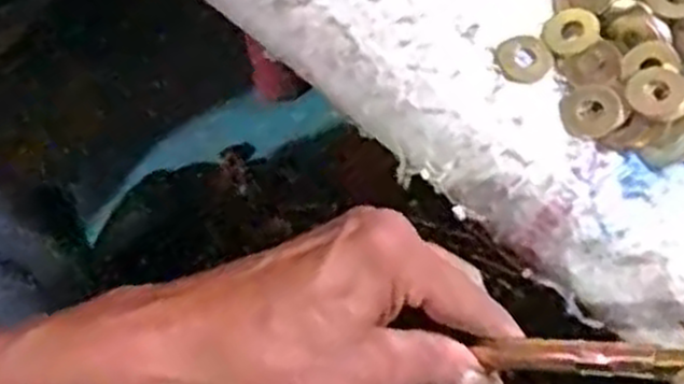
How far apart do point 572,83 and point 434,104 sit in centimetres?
6.2

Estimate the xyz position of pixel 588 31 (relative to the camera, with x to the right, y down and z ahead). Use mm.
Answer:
(112, -73, 382)

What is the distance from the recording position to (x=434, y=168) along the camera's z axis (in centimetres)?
37.9

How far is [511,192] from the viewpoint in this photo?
36.9 centimetres

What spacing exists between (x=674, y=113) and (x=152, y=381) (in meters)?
0.232

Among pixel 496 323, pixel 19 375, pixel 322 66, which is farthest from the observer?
pixel 322 66

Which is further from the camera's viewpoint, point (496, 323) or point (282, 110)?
point (282, 110)

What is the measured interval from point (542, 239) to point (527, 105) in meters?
0.059

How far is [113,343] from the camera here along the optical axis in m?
0.282

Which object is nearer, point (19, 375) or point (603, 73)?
point (19, 375)

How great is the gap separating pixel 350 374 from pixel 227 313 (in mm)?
46

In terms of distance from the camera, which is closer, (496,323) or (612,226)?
(496,323)

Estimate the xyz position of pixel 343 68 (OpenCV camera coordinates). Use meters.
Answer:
(0.001, -0.057, 0.392)

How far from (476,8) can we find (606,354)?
0.175 m

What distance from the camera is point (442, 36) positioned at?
391mm

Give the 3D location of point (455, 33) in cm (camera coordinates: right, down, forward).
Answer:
(5.2, -7.3, 39.0)

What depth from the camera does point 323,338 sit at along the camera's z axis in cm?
28.9

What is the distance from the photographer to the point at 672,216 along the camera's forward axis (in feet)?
1.170

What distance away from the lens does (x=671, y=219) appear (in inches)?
14.02

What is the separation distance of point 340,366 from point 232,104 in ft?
2.114

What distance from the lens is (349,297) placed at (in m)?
0.293

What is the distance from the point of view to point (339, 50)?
39.4 centimetres

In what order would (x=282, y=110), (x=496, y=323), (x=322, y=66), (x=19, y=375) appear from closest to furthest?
(x=19, y=375)
(x=496, y=323)
(x=322, y=66)
(x=282, y=110)
